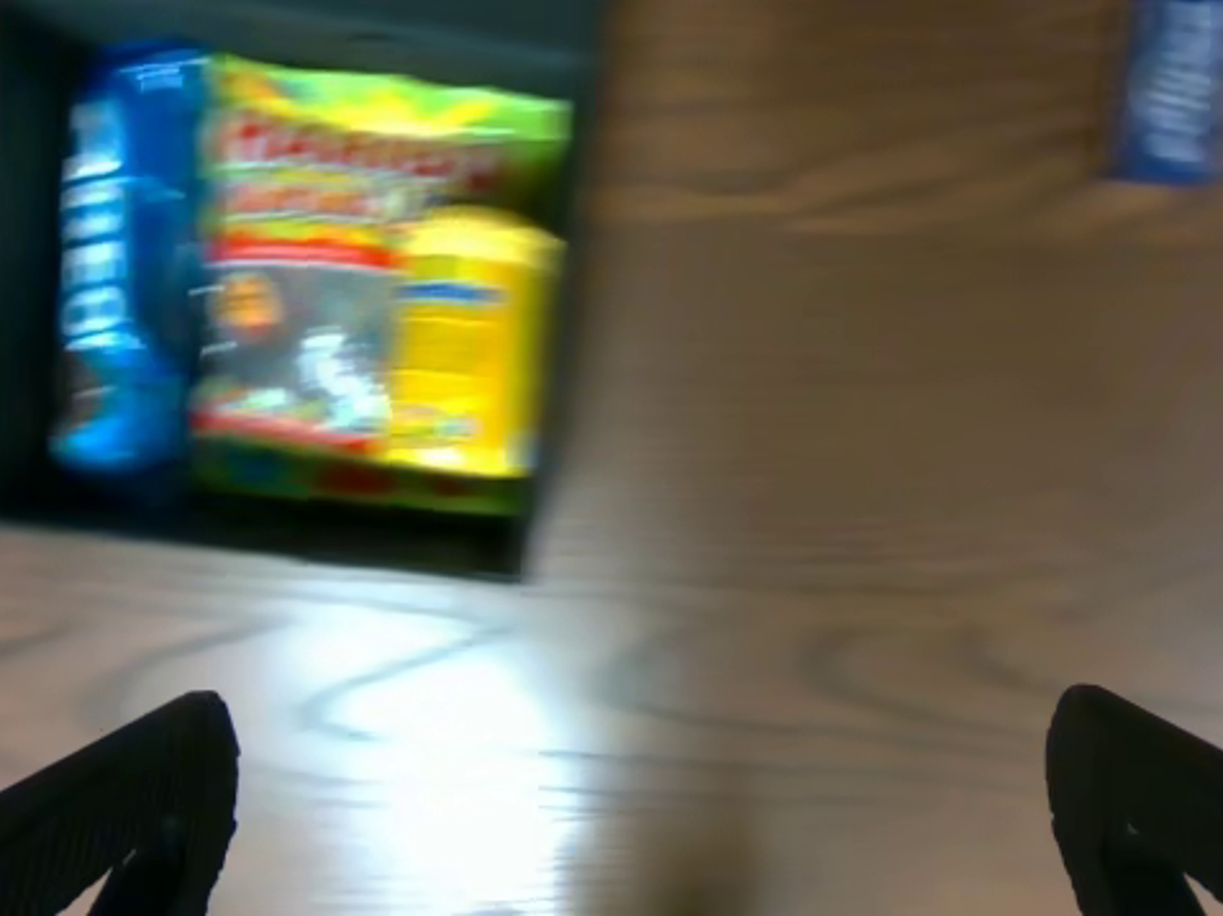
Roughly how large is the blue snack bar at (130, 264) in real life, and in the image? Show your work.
Actual size ≈ 15.8 cm
Edges: (122, 472), (139, 46)
Apparent size = √((139 - 122)² + (472 - 46)²) = 426 px
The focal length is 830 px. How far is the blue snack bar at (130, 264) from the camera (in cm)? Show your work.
Depth = focal length × actual size / apparent size = 830 × 15.8 / 426 = 30.8 cm
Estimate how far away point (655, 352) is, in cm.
37.0
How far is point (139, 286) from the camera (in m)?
0.31
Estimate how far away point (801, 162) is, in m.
0.36
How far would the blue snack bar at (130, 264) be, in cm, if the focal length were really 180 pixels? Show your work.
Depth = focal length × actual size / apparent size = 180 × 15.8 / 426 = 6.7 cm
